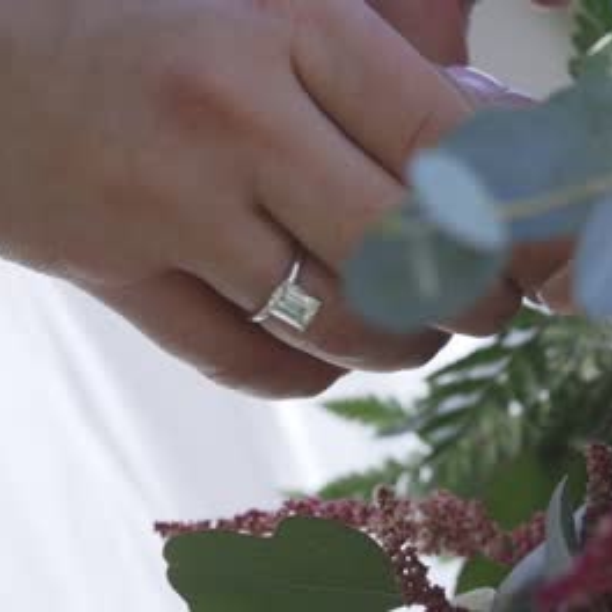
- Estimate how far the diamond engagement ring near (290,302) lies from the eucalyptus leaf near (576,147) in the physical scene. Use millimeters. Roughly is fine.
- around 273mm
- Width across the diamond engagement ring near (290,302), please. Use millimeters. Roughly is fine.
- around 20mm
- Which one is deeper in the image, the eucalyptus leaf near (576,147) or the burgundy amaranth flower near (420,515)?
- the burgundy amaranth flower
